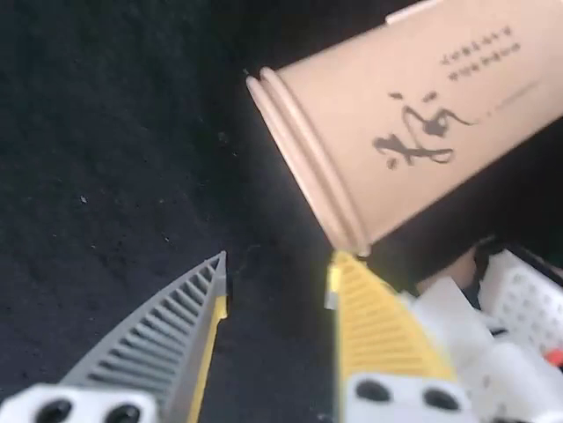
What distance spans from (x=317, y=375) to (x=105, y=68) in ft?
0.688

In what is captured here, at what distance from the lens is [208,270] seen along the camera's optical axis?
0.121 metres

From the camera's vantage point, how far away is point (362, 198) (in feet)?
0.435

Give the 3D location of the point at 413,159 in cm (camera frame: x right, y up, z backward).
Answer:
(4.5, 1.8, -13.5)

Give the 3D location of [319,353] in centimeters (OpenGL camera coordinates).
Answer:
(2.4, -8.7, -24.5)

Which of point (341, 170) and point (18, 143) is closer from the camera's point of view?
point (341, 170)

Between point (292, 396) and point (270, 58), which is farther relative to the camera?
point (292, 396)

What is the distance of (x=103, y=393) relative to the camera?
0.073 m

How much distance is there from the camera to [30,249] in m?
0.223

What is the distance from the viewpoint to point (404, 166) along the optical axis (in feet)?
0.441

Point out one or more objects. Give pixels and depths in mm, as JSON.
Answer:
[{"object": "loose paper cup", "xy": [413, 115], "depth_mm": 133}]

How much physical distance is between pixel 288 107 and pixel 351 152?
0.025 m

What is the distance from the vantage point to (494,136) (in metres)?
0.143

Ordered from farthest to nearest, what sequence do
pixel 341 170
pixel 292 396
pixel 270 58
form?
pixel 292 396 > pixel 270 58 > pixel 341 170

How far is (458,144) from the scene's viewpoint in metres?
0.139

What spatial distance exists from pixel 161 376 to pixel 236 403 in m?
0.200

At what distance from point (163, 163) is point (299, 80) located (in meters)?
0.098

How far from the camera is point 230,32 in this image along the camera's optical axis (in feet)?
0.576
